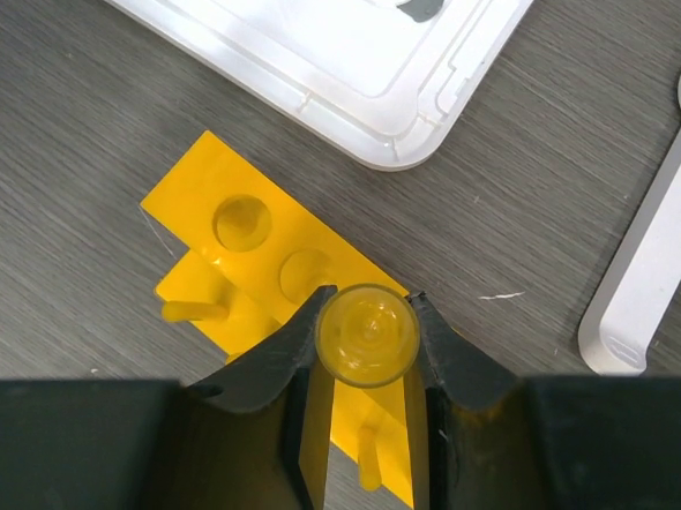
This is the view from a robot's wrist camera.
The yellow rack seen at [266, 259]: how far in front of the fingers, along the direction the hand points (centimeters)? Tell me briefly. The yellow rack seen at [266, 259]: 3.0 cm.
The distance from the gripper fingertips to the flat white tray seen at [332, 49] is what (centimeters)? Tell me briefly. About 19.3 cm straight-line.
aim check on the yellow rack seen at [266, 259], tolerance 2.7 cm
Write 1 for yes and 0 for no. 0
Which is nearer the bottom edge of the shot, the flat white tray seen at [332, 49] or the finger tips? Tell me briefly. The finger tips are nearer the bottom of the shot than the flat white tray seen at [332, 49].
